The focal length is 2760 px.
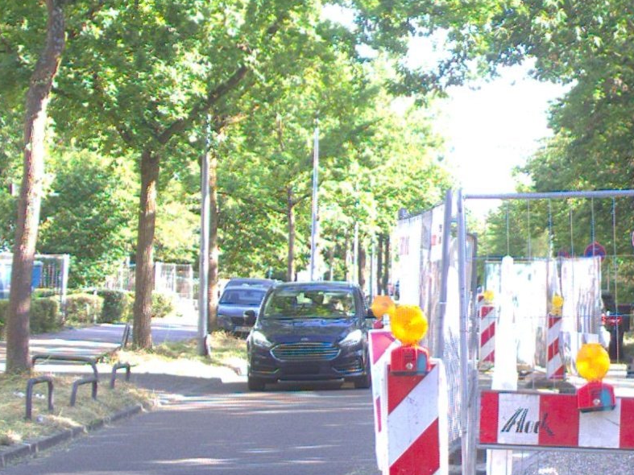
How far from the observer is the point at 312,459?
2475cm

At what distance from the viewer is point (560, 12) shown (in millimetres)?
53757

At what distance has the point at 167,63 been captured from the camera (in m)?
40.6

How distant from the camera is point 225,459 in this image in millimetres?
25069

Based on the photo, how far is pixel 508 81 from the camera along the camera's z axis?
5438 centimetres
